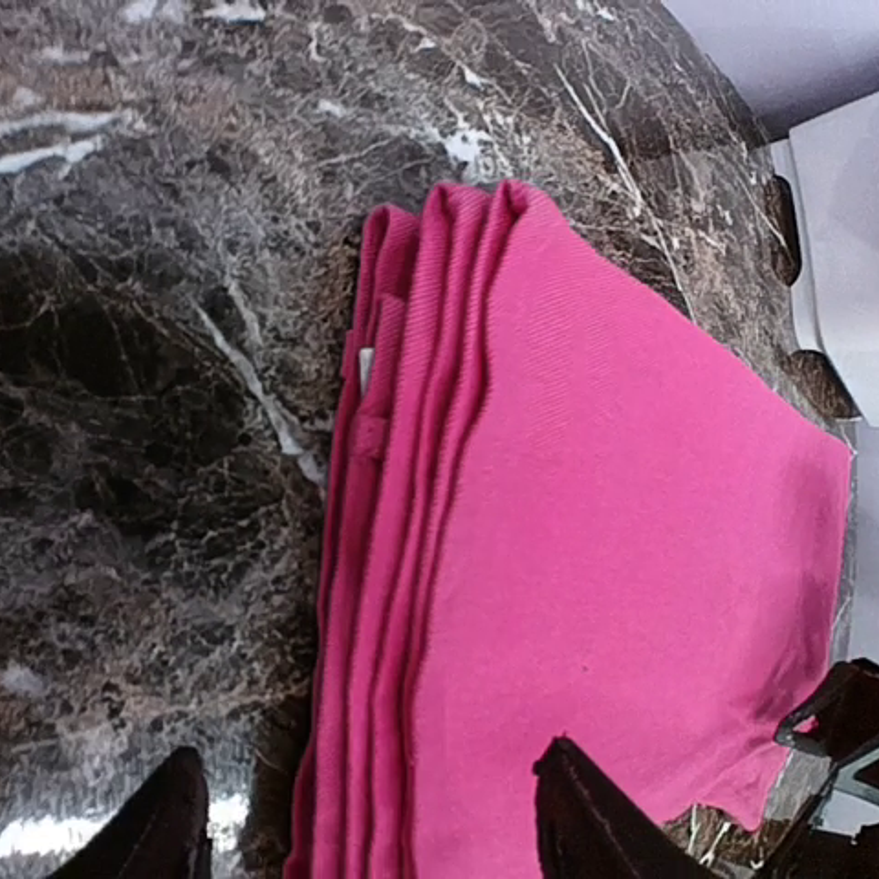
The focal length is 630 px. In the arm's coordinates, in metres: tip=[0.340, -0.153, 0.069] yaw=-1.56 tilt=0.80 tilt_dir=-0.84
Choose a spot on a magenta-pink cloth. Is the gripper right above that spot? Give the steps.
Magenta-pink cloth: pixel (585, 520)
Spot straight below the gripper: (221, 688)
Offset right in the image ≈ 0.120 m
Offset up in the image ≈ 0.034 m
Image right, in the arm's axes = (cos(yaw), sin(yaw)) = (cos(-1.56), sin(-1.56)) = (0.011, -1.000)
Image up, in the arm's axes = (-sin(yaw), cos(yaw)) = (1.000, 0.011)
Move = offset right · image right + offset up · image up = 0.120 · (0.011, -1.000) + 0.034 · (1.000, 0.011) = (0.035, -0.120) m
Goal = tip + move = (0.340, -0.153) + (0.035, -0.120) = (0.375, -0.273) m
Distance to move = √(0.035² + (-0.120)²) = 0.125 m
Lined up (within 0.02 m)? 0.125 ≥ 0.02, so no
